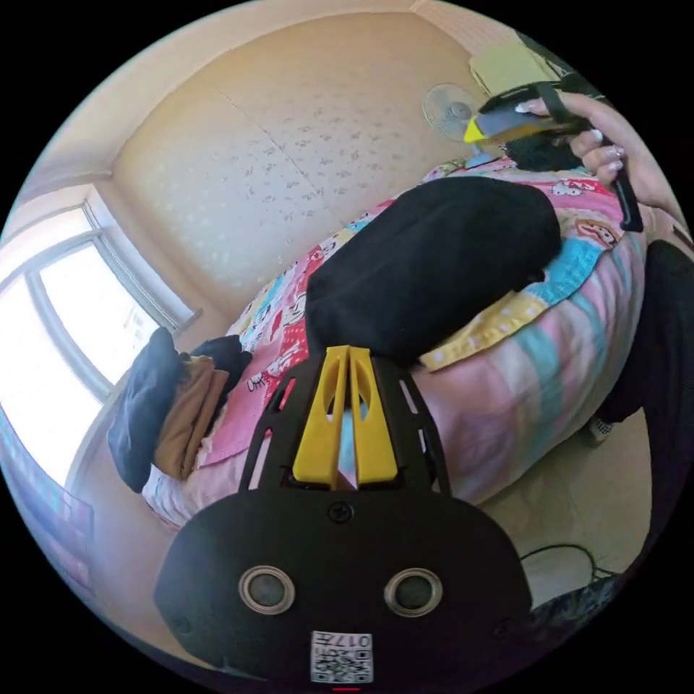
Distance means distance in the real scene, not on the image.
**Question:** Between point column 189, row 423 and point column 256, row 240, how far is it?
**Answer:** 167.8 cm.

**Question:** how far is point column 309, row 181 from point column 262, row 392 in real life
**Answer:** 175.0 cm.

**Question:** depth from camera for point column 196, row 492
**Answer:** 26.1 cm.

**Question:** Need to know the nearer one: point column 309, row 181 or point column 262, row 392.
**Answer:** Point column 262, row 392.

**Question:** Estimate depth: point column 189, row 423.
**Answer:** 34.3 cm.

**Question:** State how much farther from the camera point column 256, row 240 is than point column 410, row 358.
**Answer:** 128.3 cm.

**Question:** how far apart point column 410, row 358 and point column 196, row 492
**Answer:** 44.1 cm.

